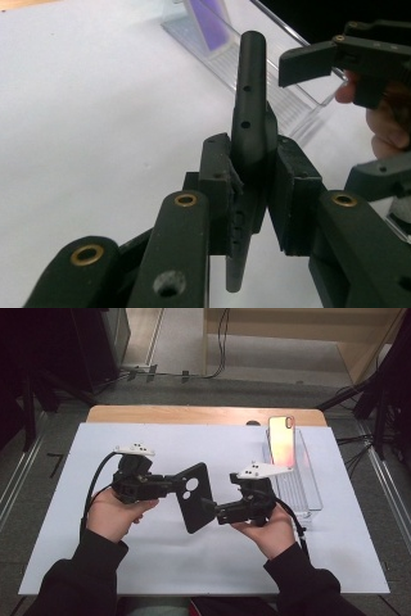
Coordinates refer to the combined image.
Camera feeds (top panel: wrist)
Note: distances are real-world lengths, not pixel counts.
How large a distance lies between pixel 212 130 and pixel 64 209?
0.177m

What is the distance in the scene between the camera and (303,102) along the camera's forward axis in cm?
42.3

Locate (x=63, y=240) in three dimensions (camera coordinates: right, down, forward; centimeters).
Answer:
(-11.3, 6.9, 22.7)

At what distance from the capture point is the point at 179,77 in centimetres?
36.4

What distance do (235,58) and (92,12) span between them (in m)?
0.207

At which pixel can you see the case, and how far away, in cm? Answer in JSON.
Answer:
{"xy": [289, 104], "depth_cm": 40.8}

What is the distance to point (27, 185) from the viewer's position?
9.44 inches

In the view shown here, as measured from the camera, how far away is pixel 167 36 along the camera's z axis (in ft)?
1.308

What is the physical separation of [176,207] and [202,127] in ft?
0.888

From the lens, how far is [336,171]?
0.370 meters

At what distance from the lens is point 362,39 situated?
0.179m

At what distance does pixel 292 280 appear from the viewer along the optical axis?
0.887 feet

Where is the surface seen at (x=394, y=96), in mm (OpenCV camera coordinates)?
(143, -43, 202)

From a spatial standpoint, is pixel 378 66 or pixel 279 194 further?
pixel 378 66

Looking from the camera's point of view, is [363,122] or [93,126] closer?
[93,126]

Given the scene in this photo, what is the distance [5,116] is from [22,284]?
15.2cm

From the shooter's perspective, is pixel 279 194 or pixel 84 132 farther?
pixel 84 132

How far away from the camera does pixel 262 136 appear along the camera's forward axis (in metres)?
0.086
